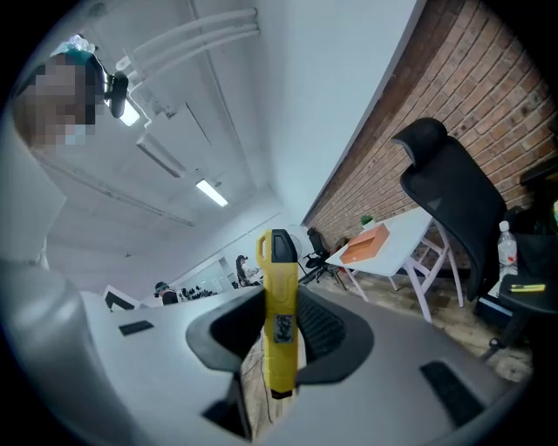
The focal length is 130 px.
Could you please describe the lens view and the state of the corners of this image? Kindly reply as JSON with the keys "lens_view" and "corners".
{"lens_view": "wide-angle fisheye", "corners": "dark"}
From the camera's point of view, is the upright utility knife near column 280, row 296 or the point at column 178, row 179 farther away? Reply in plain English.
The point at column 178, row 179 is further.
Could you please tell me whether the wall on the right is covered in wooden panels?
No, the wall on the right is brick.
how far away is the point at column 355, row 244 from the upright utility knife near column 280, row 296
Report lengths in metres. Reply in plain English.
That's roughly 0.86 m.
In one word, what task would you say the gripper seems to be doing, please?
Grasping
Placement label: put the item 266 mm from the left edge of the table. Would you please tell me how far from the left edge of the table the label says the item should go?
266 mm
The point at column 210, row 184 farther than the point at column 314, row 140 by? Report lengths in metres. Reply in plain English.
1.21 m.
